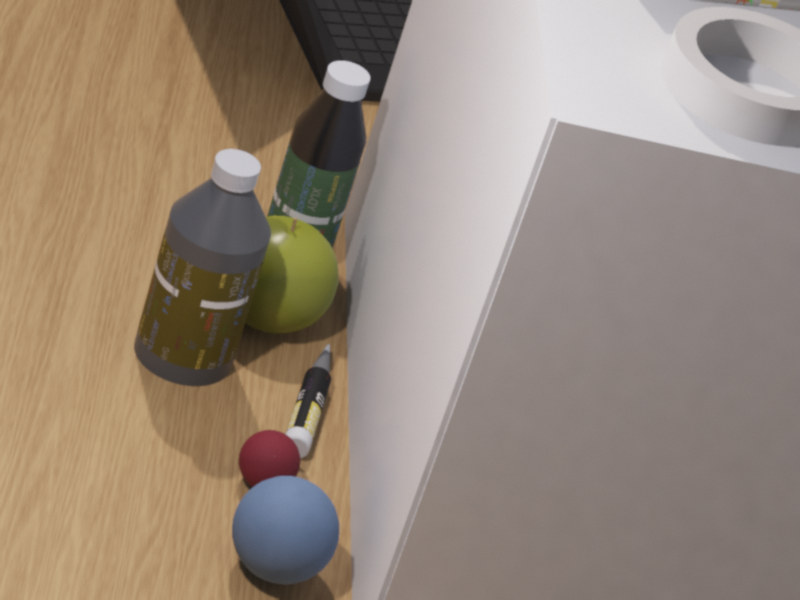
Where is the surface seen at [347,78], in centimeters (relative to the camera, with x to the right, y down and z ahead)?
(-3.6, -15.2, 199.8)

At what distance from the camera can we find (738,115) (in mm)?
1569

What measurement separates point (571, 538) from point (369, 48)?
2.375ft

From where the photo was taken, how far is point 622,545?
1714 millimetres

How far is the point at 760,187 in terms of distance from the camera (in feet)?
5.136

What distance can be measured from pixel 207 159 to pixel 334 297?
0.171 metres

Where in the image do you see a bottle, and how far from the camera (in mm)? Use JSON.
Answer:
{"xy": [324, 153], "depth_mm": 2012}

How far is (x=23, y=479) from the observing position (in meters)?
1.825

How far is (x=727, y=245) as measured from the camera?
1588 millimetres

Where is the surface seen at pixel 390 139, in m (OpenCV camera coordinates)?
(-0.007, -0.112, 2.027)

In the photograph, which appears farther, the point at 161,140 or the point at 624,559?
the point at 161,140

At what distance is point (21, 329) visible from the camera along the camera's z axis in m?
1.946

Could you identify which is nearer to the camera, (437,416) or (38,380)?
(437,416)

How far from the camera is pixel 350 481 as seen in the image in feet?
6.261

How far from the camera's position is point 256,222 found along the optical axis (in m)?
1.894

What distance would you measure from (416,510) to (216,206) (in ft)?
0.952

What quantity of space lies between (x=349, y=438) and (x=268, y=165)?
1.031ft

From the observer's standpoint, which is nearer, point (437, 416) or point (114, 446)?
point (437, 416)
